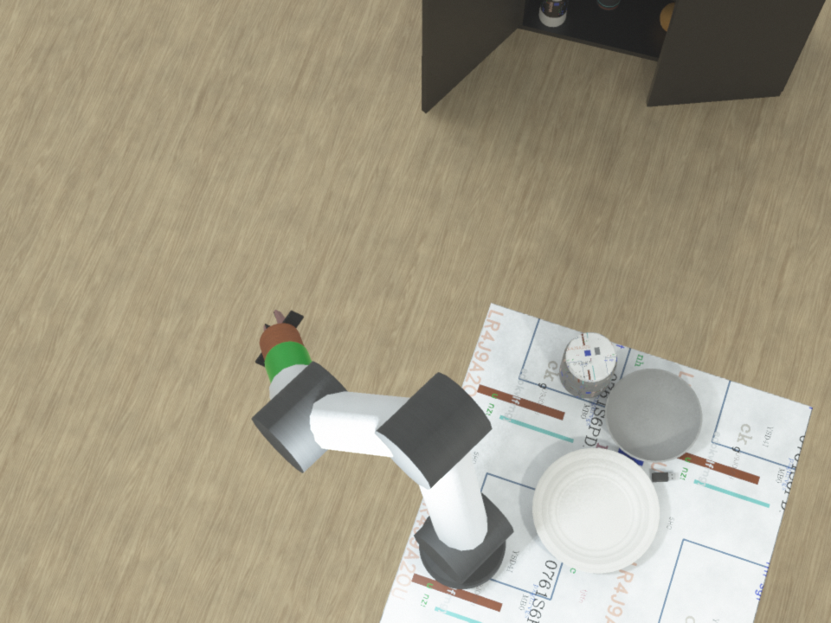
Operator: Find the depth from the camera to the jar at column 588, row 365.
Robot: approx. 2.59 meters
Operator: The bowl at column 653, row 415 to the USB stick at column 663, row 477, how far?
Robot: approx. 0.10 meters
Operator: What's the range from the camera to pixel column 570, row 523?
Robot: approx. 2.61 meters
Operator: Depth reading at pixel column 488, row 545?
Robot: approx. 2.46 meters
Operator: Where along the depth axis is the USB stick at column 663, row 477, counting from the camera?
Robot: approx. 2.62 meters
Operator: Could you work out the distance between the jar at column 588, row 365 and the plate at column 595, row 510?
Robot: approx. 0.23 meters
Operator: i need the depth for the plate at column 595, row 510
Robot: approx. 2.61 meters
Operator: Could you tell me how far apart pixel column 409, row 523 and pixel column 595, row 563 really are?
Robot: approx. 0.77 meters
